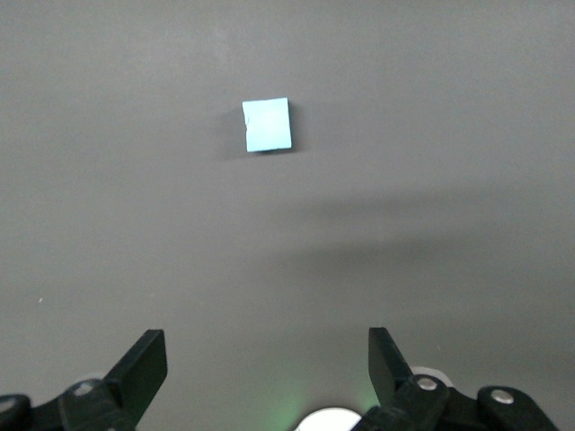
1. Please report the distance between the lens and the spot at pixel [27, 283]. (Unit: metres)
0.562m
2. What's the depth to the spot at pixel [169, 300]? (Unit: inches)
22.6in
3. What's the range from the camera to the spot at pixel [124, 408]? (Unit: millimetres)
117mm
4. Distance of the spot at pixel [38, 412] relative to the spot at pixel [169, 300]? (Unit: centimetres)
49.2cm
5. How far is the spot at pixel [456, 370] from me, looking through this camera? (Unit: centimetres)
61.9cm
